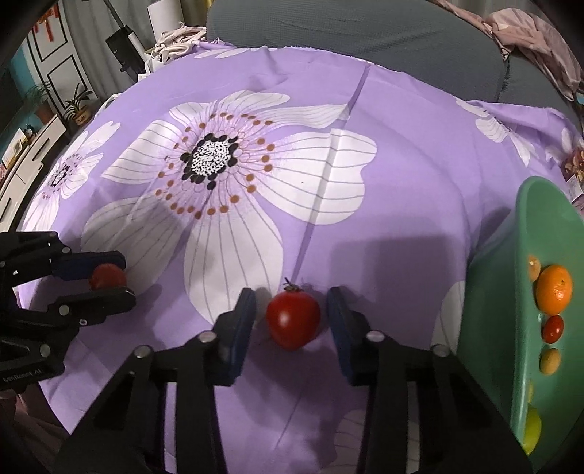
<question>Rotate the picture 270 degrees clockwise. Does the bright red tomato seen at (292, 320) end up below or above the dark tomato seen at (108, 275)?
A) above
B) below</question>
<answer>A)</answer>
<question>If someone who confuses left with right were asked to point at the object on the right here, which would they point at, the dark tomato seen at (108, 275) or the bright red tomato seen at (292, 320)?
A) the bright red tomato
B) the dark tomato</question>
<answer>B)</answer>
